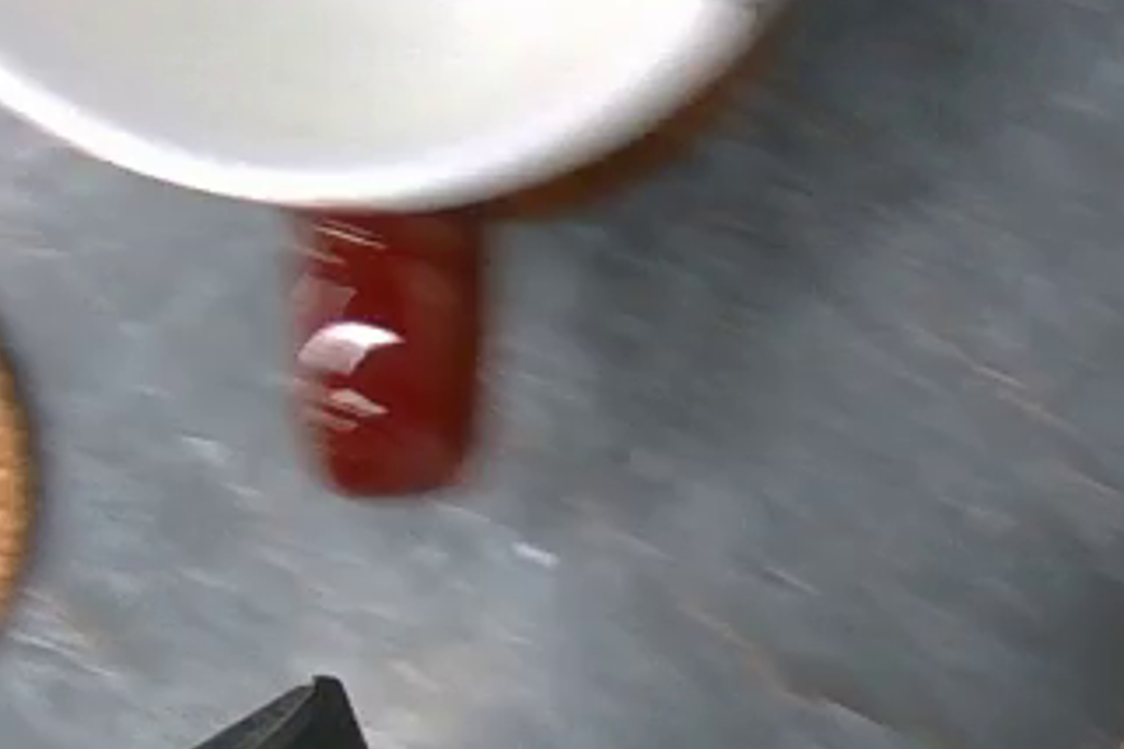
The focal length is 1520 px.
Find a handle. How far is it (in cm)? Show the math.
Location: (393, 260)
Edge pixels: (299, 355), (477, 355)
Size in the image = 477 - 299 = 178 px
True size ≈ 1.9 cm
Distance from the camera = focal length · true size / size in the image = 1520 · 1.9 / 178 = 16.2 cm
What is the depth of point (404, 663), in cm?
25.5
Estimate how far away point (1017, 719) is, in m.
0.263
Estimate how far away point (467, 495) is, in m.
0.251
